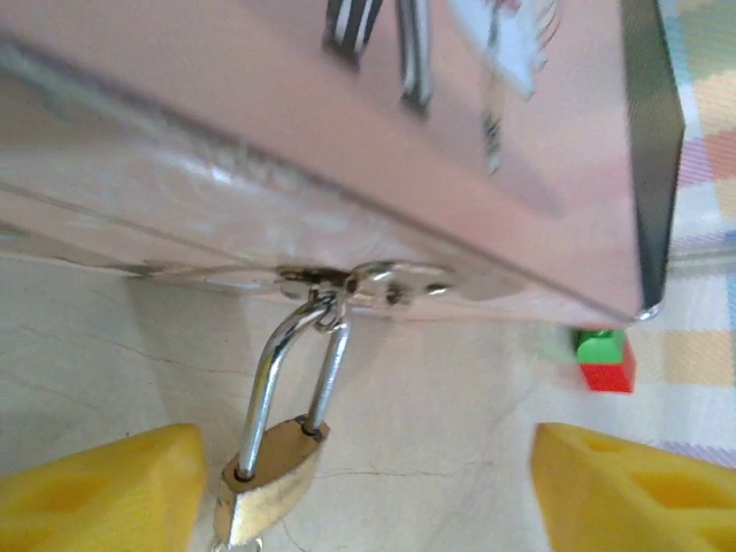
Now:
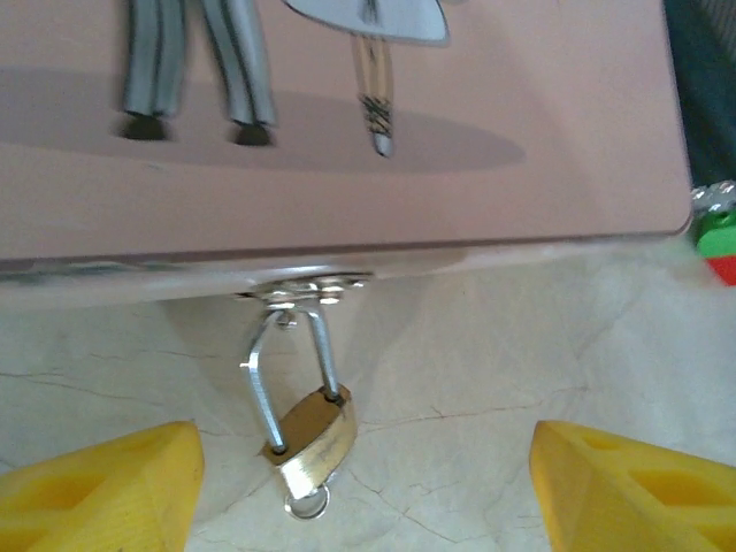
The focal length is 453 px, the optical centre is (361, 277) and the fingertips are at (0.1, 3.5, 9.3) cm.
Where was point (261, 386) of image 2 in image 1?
[266, 393]
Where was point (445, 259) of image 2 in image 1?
[510, 287]
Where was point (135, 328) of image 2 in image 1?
[88, 306]
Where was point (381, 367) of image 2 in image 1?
[332, 409]
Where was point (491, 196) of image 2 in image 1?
[544, 240]
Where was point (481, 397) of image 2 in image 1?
[411, 458]
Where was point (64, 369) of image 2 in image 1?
out of view
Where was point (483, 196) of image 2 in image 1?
[540, 238]
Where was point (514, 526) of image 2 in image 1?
out of view
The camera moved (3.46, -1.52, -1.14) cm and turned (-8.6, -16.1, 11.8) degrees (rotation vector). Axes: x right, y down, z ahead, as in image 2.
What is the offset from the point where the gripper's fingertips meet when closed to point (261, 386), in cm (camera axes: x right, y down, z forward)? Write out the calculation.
Match in image 1: (266, 393)
Lens distortion: small
Corrected for the turn = (266, 393) rotated by (8.6, 16.1, -11.8) degrees = (413, 325)
Shift in x = 413 - 261 = 152 px
Pixels from centre = 413 - 361 = 52 px
Depth = (focal length * move right - pixels from centre * move ahead) / shift = (453 * 3.46 - 52 * (-1.14)) / 152 = (1567.38 - (-59.28)) / 152 = 1626.66 / 152 = 10.7 cm
Right of the camera = (x - centre x) * depth / focal length = (261 - 361) * 10.7 / 453 = -2.4 cm
Down from the camera = (y - centre y) * depth / focal length = (386 - 277) * 10.7 / 453 = 2.6 cm
From the fingertips = (right, down, depth) - fingertips = (-2.4, 2.6, 10.7) - (0.1, 3.5, 9.3) = (-2.5, -0.9, 1.4) cm
Between the fingers? no
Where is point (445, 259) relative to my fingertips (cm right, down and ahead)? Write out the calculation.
Match in image 1: (510, 287)
Lens distortion: small
Corrected for the turn = (510, 287) rotated by (8.6, 16.1, -11.8) degrees = (664, 164)
Shift in x = 664 - 445 = 219 px
Pixels from centre = 664 - 361 = 303 px
Depth = (focal length * move right - pixels from centre * move ahead) / shift = (453 * 3.46 - 303 * (-1.14)) / 219 = (1567.38 - (-345.42)) / 219 = 1912.8 / 219 = 8.7 cm
Right of the camera = (x - centre x) * depth / focal length = (445 - 361) * 8.7 / 453 = 1.6 cm
Down from the camera = (y - centre y) * depth / focal length = (259 - 277) * 8.7 / 453 = -0.3 cm
From the fingertips = (right, down, depth) - fingertips = (1.6, -0.3, 8.7) - (0.1, 3.5, 9.3) = (1.5, -3.8, -0.6) cm
Between the fingers? no
